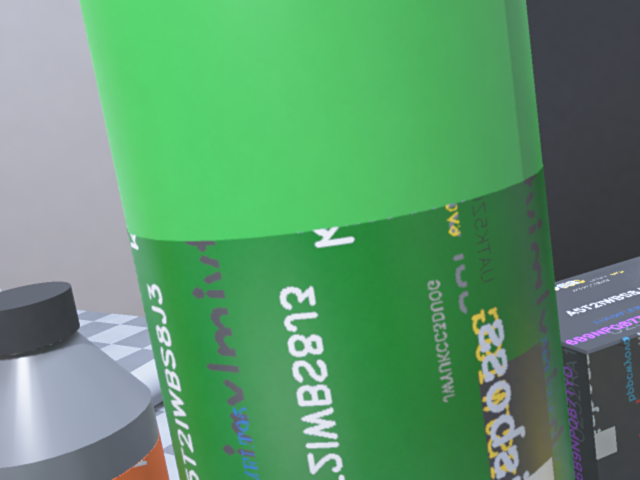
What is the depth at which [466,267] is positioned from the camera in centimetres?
13.8

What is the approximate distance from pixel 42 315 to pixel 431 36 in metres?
0.150

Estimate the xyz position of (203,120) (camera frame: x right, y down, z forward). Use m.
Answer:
(-0.019, -0.020, 0.132)

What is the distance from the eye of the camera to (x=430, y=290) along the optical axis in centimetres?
13.6

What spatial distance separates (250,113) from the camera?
0.129m

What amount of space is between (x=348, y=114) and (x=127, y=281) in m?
2.975

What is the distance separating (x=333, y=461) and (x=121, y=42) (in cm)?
8.1

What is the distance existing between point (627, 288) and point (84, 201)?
2.769 meters

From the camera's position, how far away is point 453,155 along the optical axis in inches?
5.28

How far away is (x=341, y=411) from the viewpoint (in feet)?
0.452

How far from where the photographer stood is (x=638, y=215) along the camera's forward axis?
67.6 cm

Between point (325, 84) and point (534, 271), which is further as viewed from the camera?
point (534, 271)

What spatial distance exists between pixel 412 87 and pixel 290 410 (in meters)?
0.058

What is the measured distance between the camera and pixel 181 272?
5.65 inches

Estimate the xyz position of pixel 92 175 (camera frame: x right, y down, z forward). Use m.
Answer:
(-0.820, -0.232, 2.907)

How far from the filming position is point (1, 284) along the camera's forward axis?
280.4 cm

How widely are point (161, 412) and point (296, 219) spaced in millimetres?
372

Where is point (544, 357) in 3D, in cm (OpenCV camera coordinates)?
(4.3, 2.2, 15.4)

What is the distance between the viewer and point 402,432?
0.456 feet
